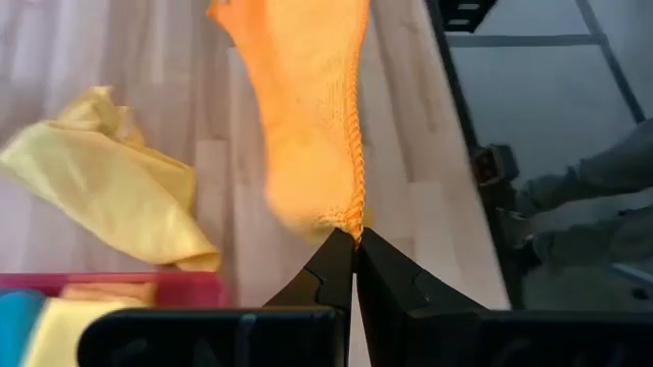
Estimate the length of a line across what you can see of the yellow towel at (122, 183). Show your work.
True size ≈ 22.3 cm
Endpoints: (47, 121), (219, 264)
Apparent size = sqrt((219 - 47)^2 + (264 - 121)^2) = 224 px
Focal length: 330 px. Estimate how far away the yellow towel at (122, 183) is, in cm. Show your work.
Distance from the camera = focal length * true size / apparent size = 330 * 22.3 / 224 = 32.9 cm
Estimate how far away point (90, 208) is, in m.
0.34
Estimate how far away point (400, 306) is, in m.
0.06
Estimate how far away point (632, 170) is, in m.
0.77
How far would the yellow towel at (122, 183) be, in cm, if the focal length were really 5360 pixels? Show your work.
Distance from the camera = focal length * true size / apparent size = 5360 * 22.3 / 224 = 533.6 cm
